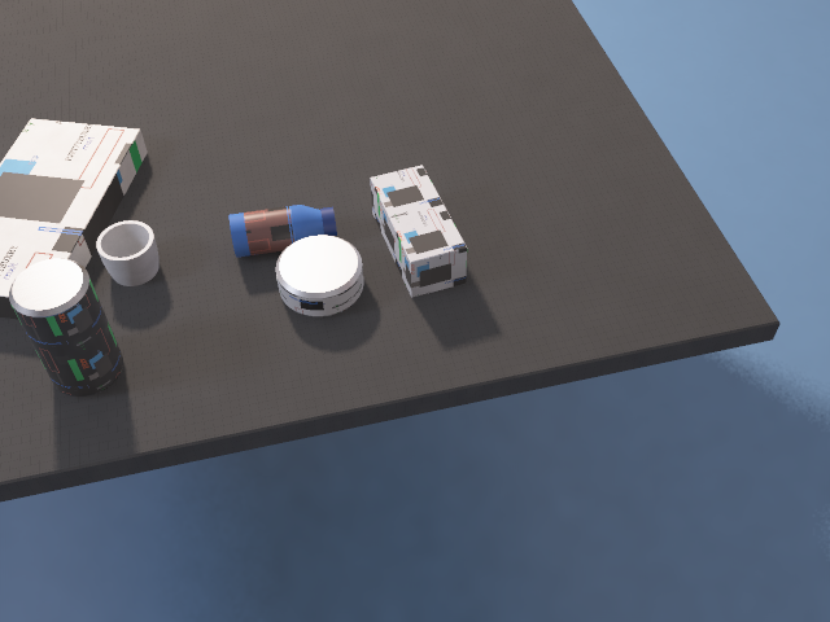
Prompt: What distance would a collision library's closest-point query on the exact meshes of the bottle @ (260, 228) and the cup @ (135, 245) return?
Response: 76 millimeters.

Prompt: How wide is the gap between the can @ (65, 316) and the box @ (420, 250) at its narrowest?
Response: 281 millimeters.

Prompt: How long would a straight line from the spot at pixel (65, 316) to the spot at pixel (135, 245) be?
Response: 205 millimeters.

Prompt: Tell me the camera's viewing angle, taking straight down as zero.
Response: 40 degrees.

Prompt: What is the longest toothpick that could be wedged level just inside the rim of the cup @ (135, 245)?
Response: 48 millimeters.

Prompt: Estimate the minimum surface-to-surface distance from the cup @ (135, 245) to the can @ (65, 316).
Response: 70 millimeters.

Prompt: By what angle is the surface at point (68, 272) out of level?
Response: 0 degrees.

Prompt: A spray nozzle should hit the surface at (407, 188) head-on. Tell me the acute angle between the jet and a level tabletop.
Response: 90 degrees.

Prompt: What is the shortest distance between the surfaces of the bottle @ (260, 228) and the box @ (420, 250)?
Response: 44 millimeters.

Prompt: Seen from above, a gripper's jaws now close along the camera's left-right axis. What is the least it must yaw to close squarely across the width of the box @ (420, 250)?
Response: 18 degrees.

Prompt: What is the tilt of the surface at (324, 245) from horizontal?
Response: 0 degrees.

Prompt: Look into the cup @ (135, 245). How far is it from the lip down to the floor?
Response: 39 millimeters.

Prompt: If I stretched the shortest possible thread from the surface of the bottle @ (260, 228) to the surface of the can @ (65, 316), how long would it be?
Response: 148 millimeters.

